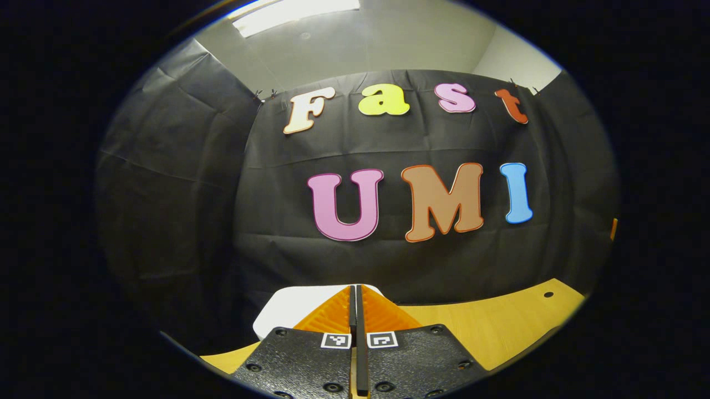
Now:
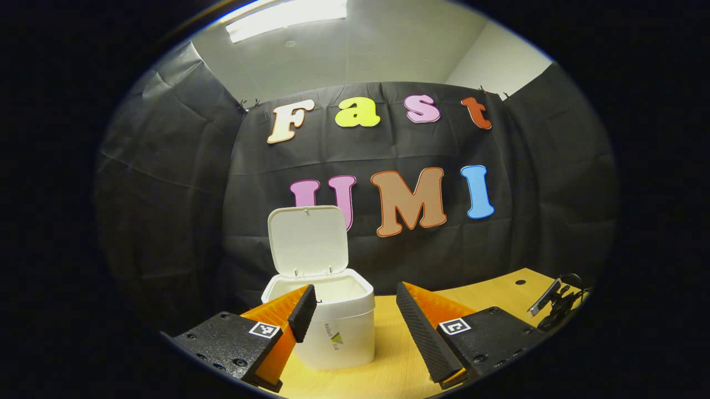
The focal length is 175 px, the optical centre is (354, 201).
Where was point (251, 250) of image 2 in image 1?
[263, 250]
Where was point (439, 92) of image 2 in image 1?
[471, 81]
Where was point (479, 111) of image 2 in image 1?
[514, 104]
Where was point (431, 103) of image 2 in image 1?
[464, 92]
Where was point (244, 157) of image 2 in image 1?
[259, 149]
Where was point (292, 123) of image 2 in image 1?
[310, 112]
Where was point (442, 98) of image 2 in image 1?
[474, 88]
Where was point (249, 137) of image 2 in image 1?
[265, 128]
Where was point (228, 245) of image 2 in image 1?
[239, 243]
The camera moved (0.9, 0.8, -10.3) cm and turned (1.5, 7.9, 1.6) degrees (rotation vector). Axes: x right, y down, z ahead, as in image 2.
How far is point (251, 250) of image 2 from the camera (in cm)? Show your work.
Same point in image 1: (263, 250)
Lens distortion: too large to triangulate
Estimated depth: about 72.4 cm
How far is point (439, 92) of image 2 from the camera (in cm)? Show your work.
Same point in image 1: (471, 81)
Lens distortion: too large to triangulate
Estimated depth: about 72.2 cm
